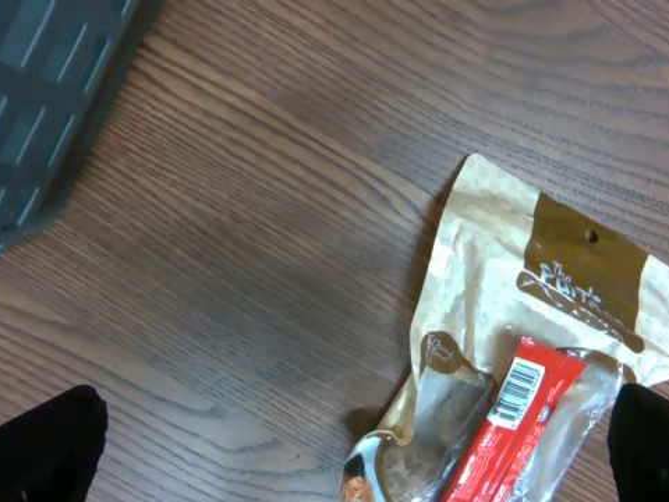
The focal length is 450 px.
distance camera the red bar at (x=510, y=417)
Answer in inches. 8.0
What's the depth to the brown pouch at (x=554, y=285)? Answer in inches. 8.3
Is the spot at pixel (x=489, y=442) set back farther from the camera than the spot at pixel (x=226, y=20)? Nope.
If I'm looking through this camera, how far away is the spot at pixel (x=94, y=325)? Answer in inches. 10.1
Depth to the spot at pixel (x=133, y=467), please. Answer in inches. 10.4
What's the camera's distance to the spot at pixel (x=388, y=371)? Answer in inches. 9.9
